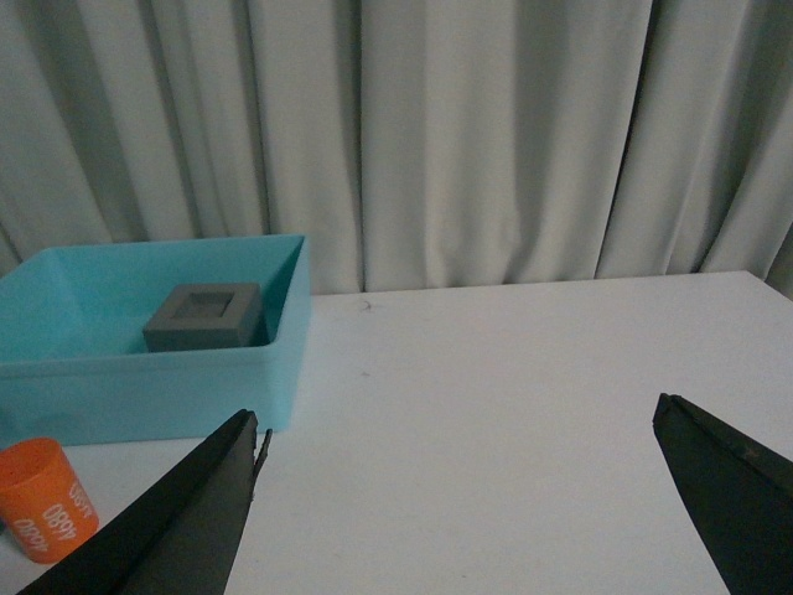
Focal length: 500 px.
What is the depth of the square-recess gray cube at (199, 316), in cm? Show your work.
True size ≈ 10.7 cm
Edges: (151, 319), (261, 313)
Size in the image = √((261 - 151)² + (319 - 313)²) = 110 px
Depth = focal length · true size / size in the image = 500 · 10.7 / 110 = 48.6 cm
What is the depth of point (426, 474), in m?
0.42
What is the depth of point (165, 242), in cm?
59.3
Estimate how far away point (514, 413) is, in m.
0.48
